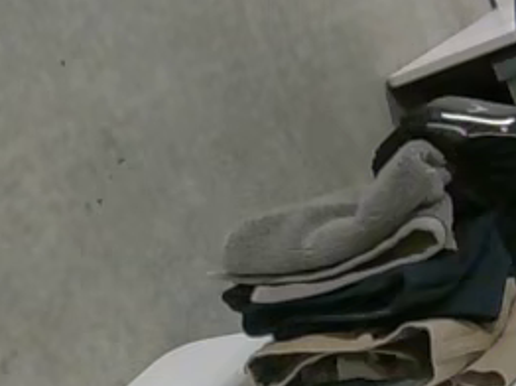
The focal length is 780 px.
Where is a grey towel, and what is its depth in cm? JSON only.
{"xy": [331, 235], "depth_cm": 59.5}
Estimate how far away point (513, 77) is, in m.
1.621
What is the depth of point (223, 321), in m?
1.103
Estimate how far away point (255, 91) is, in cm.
131.1
